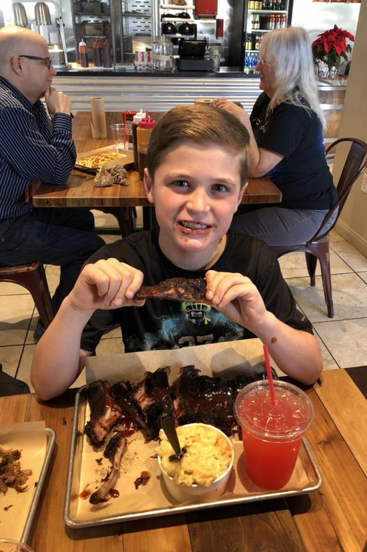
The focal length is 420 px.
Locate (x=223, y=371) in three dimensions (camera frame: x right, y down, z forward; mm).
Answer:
(101, 239, 1057)

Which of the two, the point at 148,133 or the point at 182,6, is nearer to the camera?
the point at 148,133

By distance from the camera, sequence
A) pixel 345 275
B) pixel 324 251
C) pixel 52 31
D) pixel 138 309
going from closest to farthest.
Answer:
pixel 138 309 < pixel 324 251 < pixel 345 275 < pixel 52 31

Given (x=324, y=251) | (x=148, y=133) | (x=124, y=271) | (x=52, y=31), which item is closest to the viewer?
(x=124, y=271)

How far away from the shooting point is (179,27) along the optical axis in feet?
20.8

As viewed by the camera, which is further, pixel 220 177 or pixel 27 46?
pixel 27 46

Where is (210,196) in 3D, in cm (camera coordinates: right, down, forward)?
(7, -20, 107)

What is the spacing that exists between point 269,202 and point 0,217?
1.33 m

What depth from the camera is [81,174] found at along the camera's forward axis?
2.26 meters

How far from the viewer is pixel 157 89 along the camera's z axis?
539cm

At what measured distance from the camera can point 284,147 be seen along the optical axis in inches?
89.8

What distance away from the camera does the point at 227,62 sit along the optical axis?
720 cm

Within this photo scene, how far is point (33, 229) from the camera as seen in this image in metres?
2.17

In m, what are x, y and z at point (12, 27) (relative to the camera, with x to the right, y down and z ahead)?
(-0.87, -1.26, 2.15)

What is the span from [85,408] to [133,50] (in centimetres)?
674

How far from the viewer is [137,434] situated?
0.94 m

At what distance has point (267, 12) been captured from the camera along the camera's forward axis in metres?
6.51

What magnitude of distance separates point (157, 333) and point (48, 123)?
5.83 ft

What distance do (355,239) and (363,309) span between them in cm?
103

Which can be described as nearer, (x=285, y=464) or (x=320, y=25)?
(x=285, y=464)

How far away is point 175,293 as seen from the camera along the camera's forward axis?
944mm

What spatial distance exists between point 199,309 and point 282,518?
2.10ft

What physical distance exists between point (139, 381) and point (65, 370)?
187 millimetres
